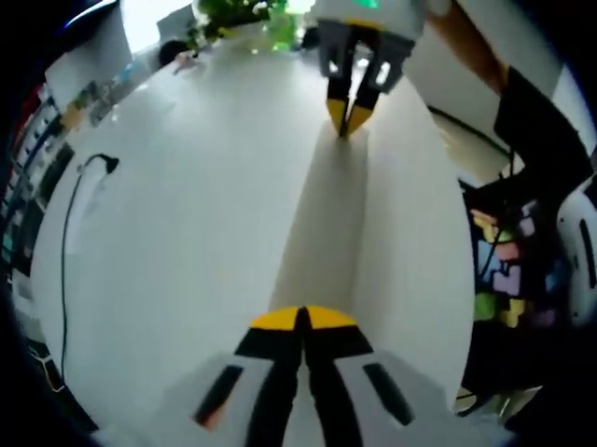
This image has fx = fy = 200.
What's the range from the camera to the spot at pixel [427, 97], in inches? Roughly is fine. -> The spot at pixel [427, 97] sits about 62 in away.
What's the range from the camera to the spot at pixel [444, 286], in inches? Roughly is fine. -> The spot at pixel [444, 286] sits about 6 in away.
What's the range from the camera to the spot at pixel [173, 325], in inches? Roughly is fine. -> The spot at pixel [173, 325] sits about 5 in away.
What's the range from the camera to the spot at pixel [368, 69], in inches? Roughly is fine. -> The spot at pixel [368, 69] sits about 5 in away.
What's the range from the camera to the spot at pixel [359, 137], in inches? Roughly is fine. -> The spot at pixel [359, 137] sits about 9 in away.
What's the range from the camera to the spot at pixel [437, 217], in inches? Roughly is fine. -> The spot at pixel [437, 217] sits about 7 in away.
